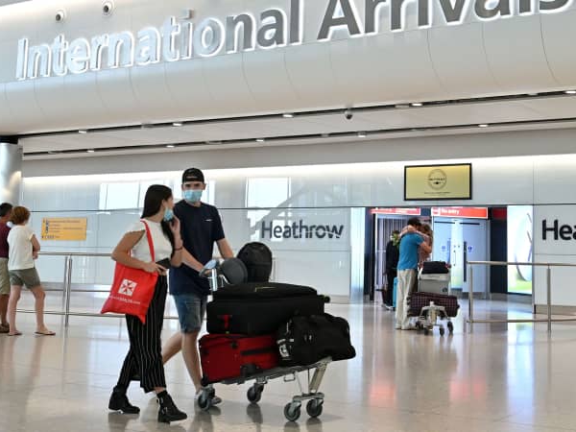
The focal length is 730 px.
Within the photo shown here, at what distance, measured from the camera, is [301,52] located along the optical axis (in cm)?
1112

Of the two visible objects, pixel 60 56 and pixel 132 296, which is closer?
pixel 132 296

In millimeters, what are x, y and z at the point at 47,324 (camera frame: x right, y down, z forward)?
(-3351, 1519, 10305)

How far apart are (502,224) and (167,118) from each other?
37.4 feet

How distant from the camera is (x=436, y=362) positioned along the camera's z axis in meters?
6.95

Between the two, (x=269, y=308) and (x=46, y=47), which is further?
(x=46, y=47)

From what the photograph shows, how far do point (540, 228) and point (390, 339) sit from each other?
6.89 metres

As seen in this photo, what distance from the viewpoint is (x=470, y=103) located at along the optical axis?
37.8 feet

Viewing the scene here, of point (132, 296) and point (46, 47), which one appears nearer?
point (132, 296)

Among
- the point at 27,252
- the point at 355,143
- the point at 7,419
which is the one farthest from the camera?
the point at 355,143

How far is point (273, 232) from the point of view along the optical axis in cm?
1765

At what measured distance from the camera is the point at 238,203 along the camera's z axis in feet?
59.6

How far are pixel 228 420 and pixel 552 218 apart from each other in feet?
38.5

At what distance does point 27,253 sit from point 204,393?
4890mm

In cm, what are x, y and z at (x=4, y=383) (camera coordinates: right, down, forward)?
(-205, 121, 534)

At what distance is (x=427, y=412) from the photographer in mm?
4575

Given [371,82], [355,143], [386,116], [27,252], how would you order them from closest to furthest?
[27,252] → [371,82] → [386,116] → [355,143]

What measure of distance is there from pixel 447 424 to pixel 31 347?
498 cm

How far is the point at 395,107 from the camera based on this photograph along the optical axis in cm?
1195

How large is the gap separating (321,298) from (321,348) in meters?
0.45

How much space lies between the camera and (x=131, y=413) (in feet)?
14.5

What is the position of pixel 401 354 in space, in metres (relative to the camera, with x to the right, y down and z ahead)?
(1.17, 1.42, 7.52)

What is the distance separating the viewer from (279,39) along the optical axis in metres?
11.3
